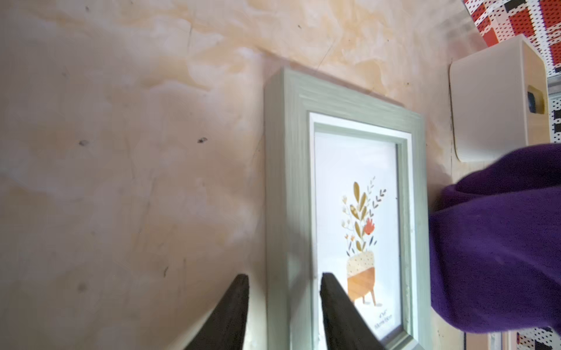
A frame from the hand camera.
claw tip to the purple cloth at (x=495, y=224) distance - 17.9 cm
